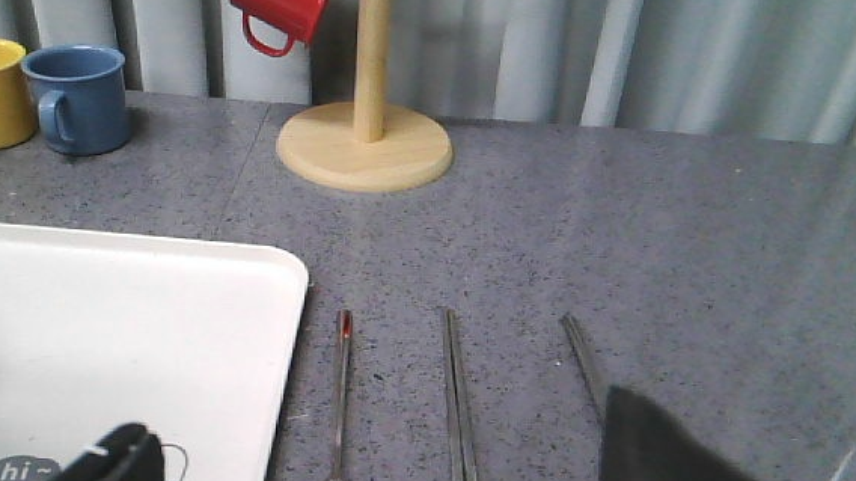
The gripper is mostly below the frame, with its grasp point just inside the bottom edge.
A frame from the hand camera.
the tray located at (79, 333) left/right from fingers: left by 7 inches
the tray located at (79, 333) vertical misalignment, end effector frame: down by 4 inches
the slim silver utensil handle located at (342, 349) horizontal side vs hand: left
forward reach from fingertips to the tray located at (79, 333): 11 inches
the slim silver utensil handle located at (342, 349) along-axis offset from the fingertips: 11 inches
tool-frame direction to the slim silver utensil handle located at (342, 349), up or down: down
